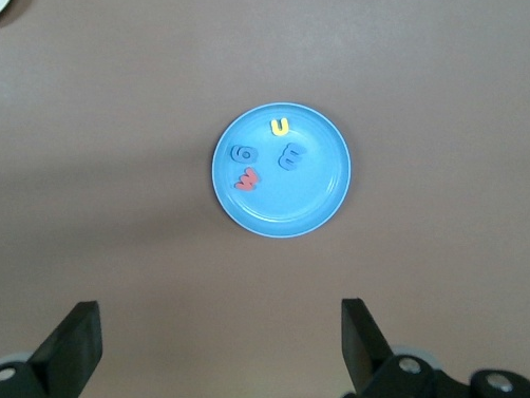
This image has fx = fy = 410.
Depth reading at the blue plate?
Answer:
Looks like 0.597 meters.
width of the blue plate?
Answer:
That'd be about 0.196 meters.
